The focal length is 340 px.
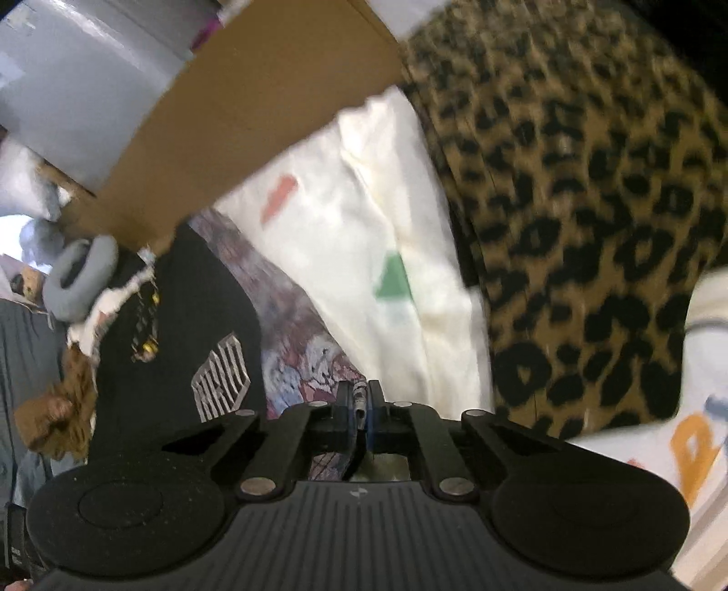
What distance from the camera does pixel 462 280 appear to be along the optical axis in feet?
0.654

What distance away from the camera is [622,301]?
117mm

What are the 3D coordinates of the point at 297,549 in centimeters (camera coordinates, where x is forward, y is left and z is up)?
(4.1, 1.0, -3.6)

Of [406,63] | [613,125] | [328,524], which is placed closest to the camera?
[328,524]

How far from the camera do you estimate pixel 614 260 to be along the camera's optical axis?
0.121m

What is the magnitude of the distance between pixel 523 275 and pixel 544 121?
81 millimetres

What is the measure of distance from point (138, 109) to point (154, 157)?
0.368ft

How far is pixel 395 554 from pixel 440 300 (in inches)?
6.71

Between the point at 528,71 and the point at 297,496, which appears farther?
the point at 528,71

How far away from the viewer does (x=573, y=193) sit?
0.427 feet

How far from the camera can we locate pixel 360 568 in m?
0.038

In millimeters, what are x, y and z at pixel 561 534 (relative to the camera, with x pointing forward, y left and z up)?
(38, -32, -36)

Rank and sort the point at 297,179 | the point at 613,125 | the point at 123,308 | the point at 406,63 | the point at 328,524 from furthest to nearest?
1. the point at 123,308
2. the point at 297,179
3. the point at 406,63
4. the point at 613,125
5. the point at 328,524

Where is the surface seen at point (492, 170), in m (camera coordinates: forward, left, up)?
(0.151, -0.065, 0.070)

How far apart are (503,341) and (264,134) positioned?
1.468ft

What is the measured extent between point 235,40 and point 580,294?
42.2cm

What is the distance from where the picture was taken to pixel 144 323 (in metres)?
0.460

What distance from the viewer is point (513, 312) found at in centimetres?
15.1

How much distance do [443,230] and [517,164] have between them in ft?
0.282

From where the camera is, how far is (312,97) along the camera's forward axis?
37.1cm

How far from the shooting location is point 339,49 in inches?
11.91

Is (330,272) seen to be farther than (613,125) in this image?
Yes

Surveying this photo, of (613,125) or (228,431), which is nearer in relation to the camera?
(228,431)
